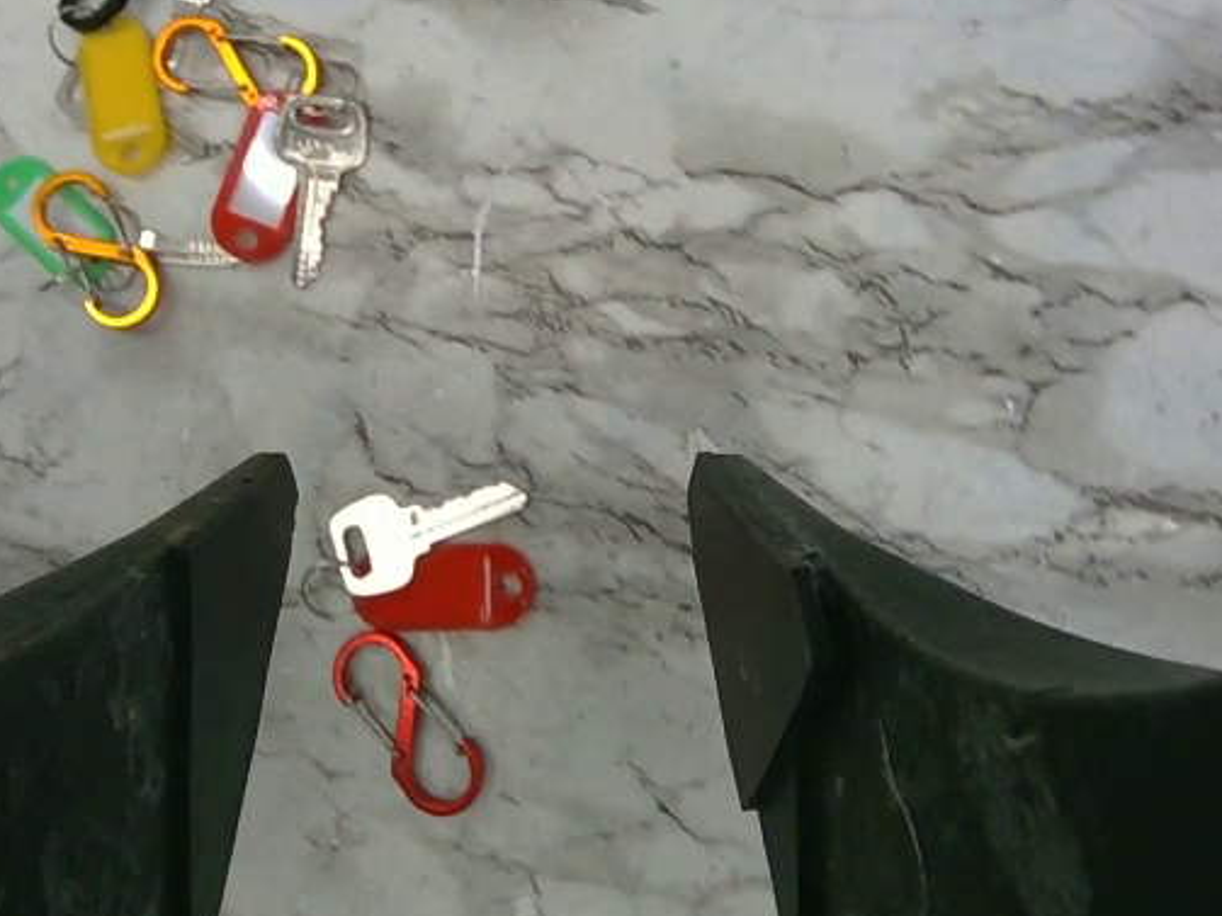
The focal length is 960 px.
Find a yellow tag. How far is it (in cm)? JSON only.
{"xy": [127, 125], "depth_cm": 27.3}
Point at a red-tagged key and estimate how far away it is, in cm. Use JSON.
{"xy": [467, 586], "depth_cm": 24.4}
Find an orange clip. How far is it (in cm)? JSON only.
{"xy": [69, 241], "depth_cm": 27.0}
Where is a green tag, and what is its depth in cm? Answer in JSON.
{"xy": [13, 181], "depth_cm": 28.3}
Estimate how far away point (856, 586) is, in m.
0.09
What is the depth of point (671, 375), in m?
0.24
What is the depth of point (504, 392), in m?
0.25
